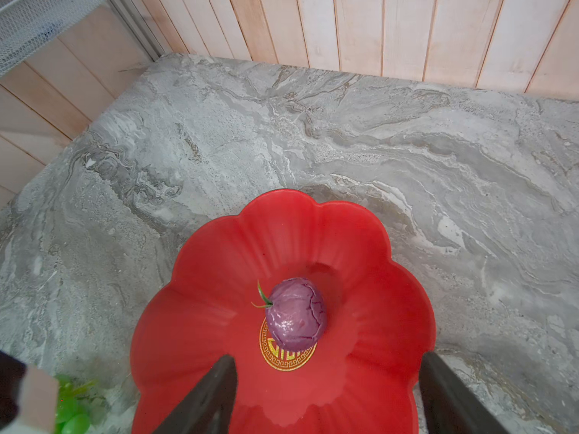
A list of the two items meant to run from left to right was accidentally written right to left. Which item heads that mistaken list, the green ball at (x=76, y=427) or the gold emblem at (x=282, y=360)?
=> The gold emblem
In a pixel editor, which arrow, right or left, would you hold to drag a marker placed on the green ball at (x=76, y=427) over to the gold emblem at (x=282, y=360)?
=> Right
